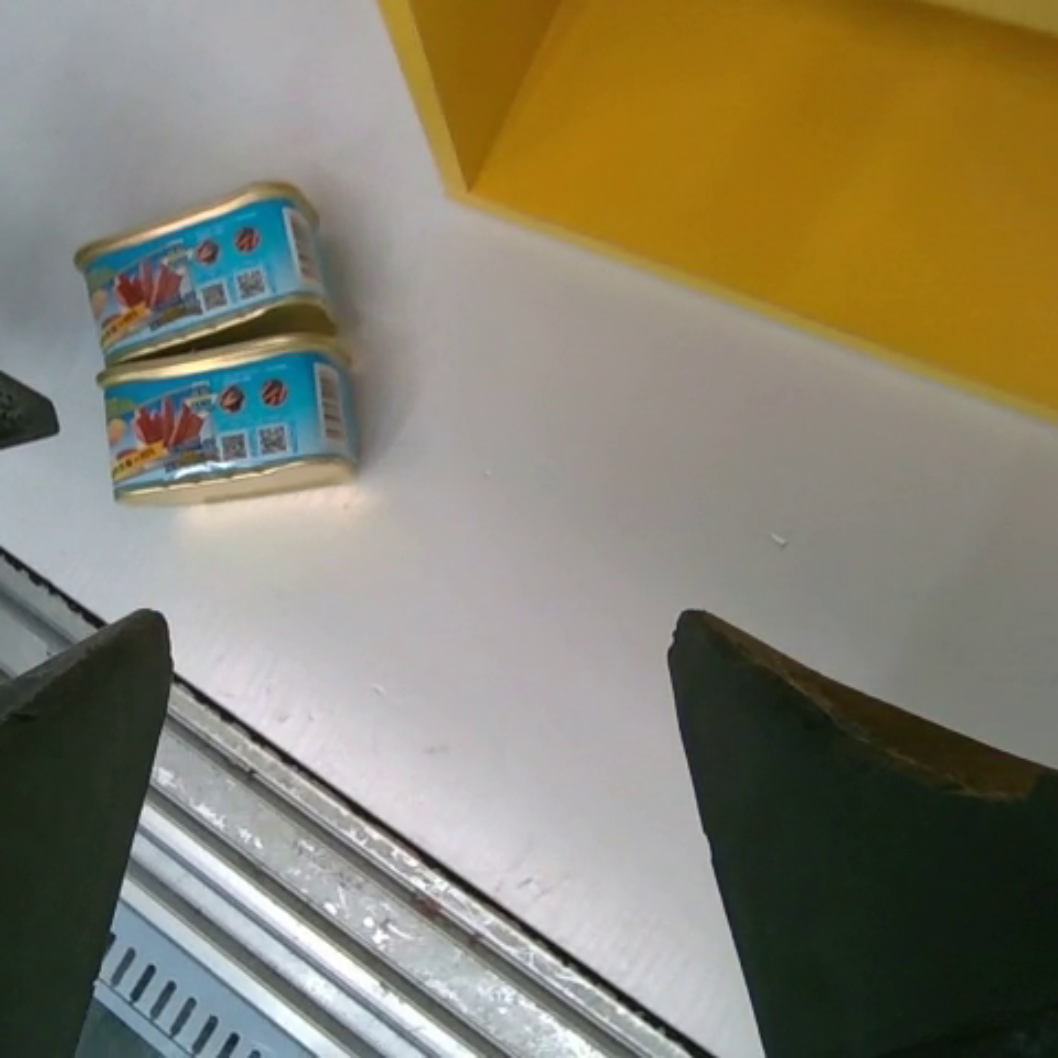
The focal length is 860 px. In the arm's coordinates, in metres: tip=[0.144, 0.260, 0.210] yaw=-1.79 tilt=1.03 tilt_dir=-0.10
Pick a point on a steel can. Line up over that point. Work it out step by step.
Steel can: pixel (250, 417)
Going straight down, the gripper lands at: (519, 630)
Offset right in the picture ≈ -0.096 m
Offset up in the picture ≈ 0.080 m
Picture right, in the arm's axes = (cos(yaw), sin(yaw)) = (cos(-1.79), sin(-1.79)) = (-0.217, -0.976)
Picture up, in the arm's axes = (-sin(yaw), cos(yaw)) = (0.976, -0.217)
Move = offset right · picture right + offset up · picture up = -0.096 · (-0.217, -0.976) + 0.080 · (0.976, -0.217) = (0.099, 0.076) m
Target = tip + move = (0.144, 0.260) + (0.099, 0.076) = (0.243, 0.336) m
Length of the move = √(0.099² + 0.076²) = 0.125 m
Lined up before moving (within 0.02 m)? 0.125 ≥ 0.02, so no
